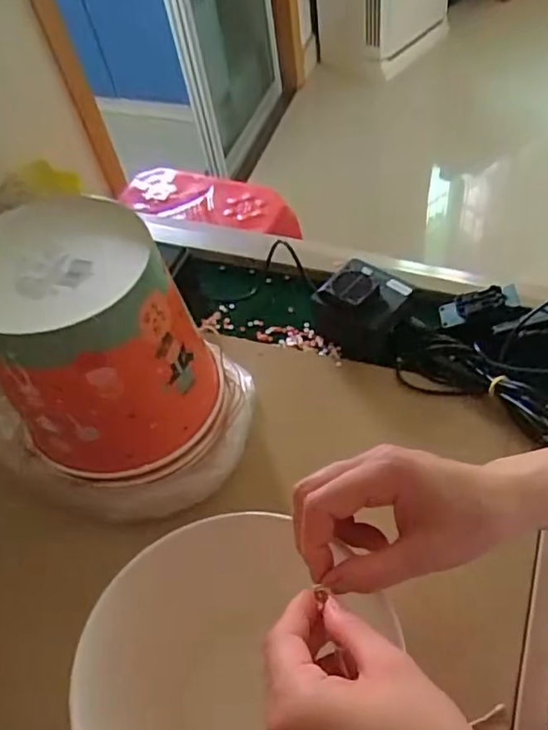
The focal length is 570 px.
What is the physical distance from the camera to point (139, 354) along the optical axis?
40.5 cm

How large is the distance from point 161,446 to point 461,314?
1.039 ft

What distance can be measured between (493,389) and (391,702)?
36.2 cm

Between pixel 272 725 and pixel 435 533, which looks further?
pixel 435 533

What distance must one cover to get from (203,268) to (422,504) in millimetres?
473

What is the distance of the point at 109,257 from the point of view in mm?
424

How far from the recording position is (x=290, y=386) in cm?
54.6

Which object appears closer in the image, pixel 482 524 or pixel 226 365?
pixel 482 524

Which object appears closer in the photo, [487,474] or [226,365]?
[487,474]

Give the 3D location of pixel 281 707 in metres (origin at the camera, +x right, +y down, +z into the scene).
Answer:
(0.003, 0.124, 0.183)

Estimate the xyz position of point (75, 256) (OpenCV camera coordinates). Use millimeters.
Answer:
(-125, -60, 426)

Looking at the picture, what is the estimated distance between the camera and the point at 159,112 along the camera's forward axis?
265.2 centimetres

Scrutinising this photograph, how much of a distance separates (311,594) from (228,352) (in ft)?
1.13

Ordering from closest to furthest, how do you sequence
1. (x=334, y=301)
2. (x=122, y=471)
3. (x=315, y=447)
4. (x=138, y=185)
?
1. (x=122, y=471)
2. (x=315, y=447)
3. (x=334, y=301)
4. (x=138, y=185)

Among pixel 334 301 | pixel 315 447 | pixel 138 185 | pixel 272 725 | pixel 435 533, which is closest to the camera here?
pixel 272 725

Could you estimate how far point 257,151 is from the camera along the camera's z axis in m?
2.72

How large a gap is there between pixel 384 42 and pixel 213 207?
1.96 m

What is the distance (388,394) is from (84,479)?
26.9 cm

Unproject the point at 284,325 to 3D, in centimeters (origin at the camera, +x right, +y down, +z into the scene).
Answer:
(1.7, -2.9, 62.3)

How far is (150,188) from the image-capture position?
1092mm

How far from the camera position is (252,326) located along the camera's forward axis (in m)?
0.63

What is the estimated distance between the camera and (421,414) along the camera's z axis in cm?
50.9

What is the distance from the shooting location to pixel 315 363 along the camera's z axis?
22.35 inches
